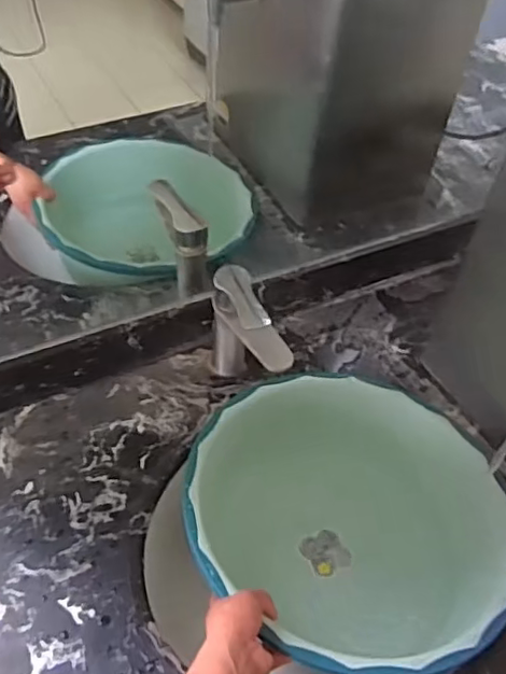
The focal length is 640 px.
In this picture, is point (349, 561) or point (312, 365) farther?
point (312, 365)

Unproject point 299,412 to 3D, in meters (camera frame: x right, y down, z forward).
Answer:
(0.059, 0.099, 0.834)

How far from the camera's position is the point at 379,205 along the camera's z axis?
1.16 m

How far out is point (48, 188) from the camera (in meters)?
1.06

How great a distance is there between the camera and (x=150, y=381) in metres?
0.85

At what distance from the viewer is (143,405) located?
0.82 metres

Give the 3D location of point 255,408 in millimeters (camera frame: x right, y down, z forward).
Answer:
(2, 91, 809)

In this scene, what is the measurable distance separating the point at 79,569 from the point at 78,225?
0.68 meters

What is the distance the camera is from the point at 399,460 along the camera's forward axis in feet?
2.79

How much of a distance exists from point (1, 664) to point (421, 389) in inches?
23.81

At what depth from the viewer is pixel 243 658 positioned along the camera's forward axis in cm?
54.2

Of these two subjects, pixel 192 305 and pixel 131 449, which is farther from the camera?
pixel 192 305

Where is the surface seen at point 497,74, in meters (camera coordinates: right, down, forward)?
(0.600, -0.647, 1.641)

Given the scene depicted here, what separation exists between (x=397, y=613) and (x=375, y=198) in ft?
2.26

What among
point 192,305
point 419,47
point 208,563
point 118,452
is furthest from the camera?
point 419,47

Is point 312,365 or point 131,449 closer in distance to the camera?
point 131,449

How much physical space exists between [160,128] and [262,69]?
0.29 m

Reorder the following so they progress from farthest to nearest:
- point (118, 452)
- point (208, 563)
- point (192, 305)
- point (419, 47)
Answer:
1. point (419, 47)
2. point (192, 305)
3. point (118, 452)
4. point (208, 563)

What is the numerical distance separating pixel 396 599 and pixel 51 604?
1.389 feet

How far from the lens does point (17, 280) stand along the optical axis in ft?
3.11

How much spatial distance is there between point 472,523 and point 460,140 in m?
0.86

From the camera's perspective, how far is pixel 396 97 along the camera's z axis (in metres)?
1.07

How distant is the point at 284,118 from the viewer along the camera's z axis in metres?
1.05
